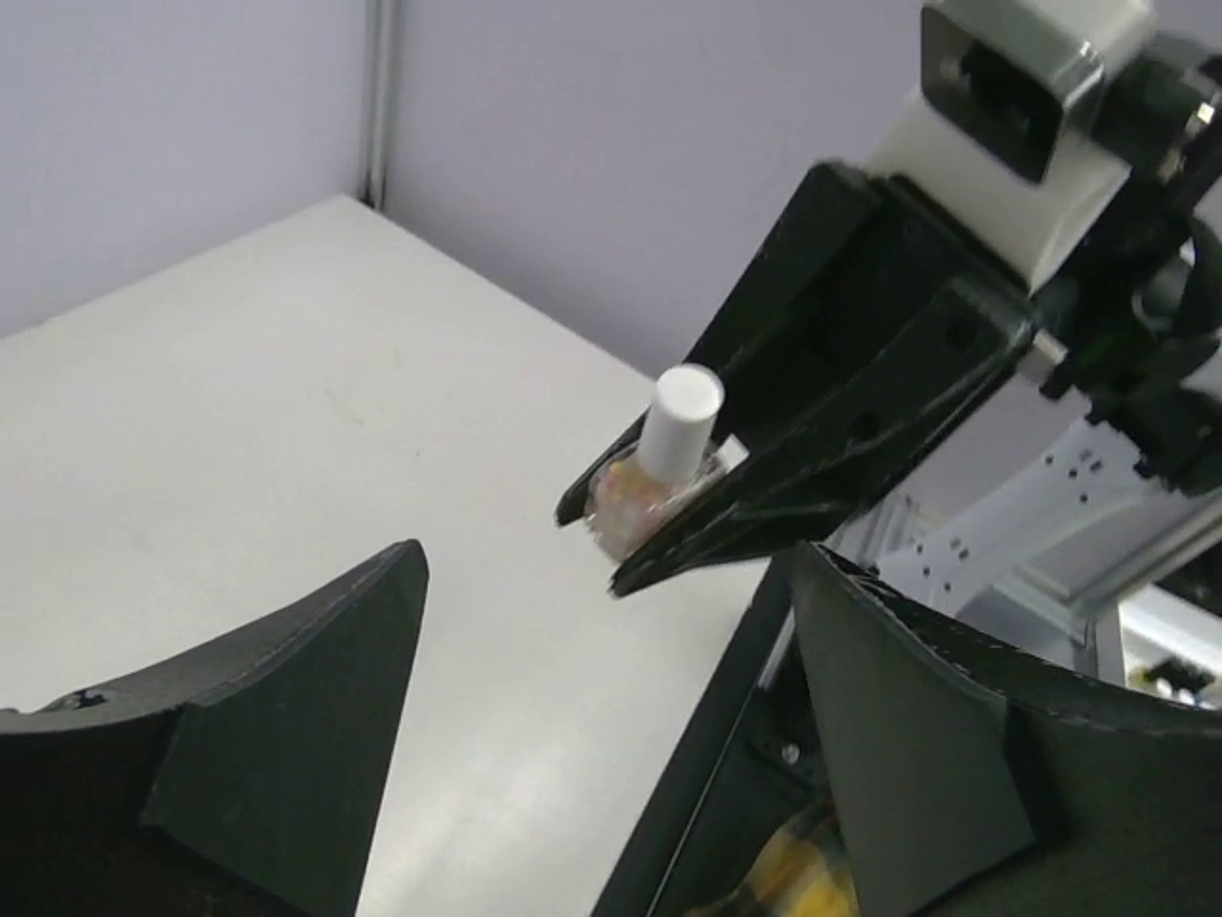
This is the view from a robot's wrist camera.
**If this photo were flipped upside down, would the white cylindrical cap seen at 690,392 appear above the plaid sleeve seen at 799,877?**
No

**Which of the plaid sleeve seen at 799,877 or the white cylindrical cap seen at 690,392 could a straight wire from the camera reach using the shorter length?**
The white cylindrical cap

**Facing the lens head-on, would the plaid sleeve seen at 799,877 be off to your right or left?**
Left

